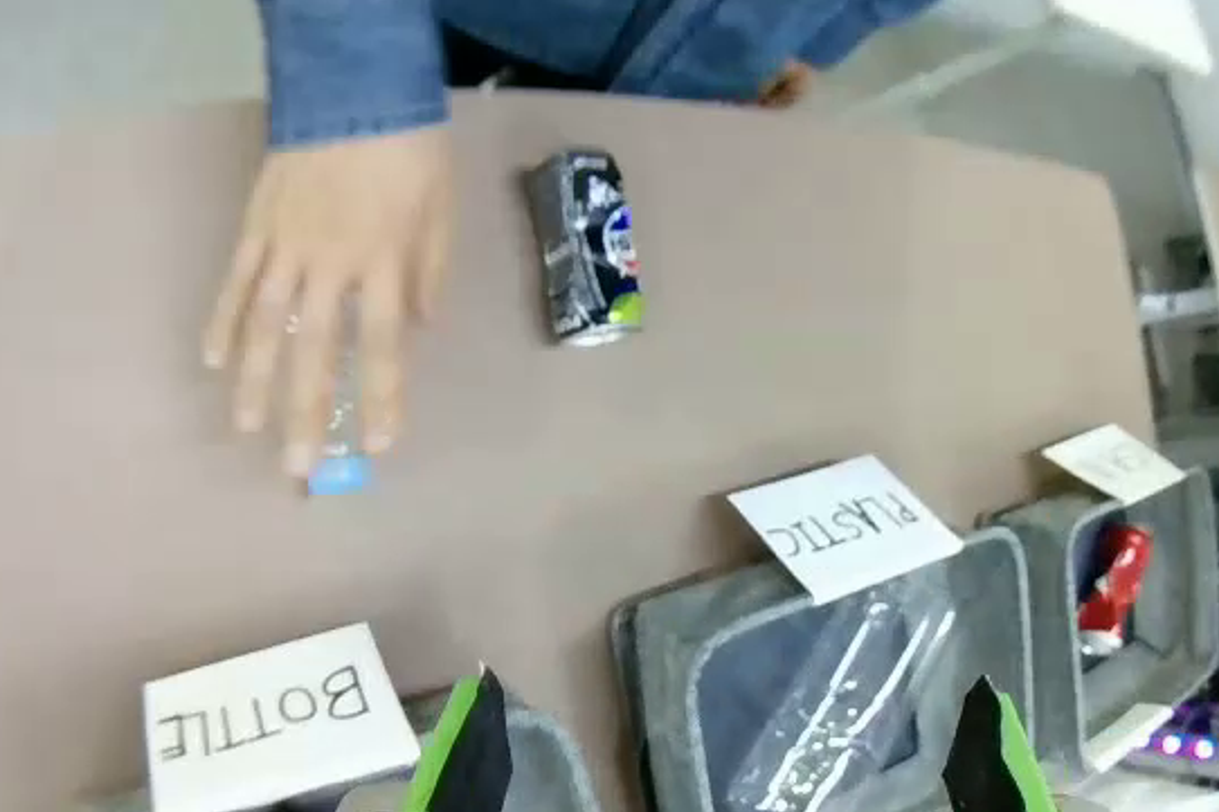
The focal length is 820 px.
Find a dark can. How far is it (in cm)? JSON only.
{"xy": [581, 212], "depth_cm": 44.8}
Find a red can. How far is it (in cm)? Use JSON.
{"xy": [1125, 549], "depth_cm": 71.5}
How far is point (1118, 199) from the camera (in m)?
2.35
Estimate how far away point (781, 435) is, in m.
0.57
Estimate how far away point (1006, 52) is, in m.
1.17
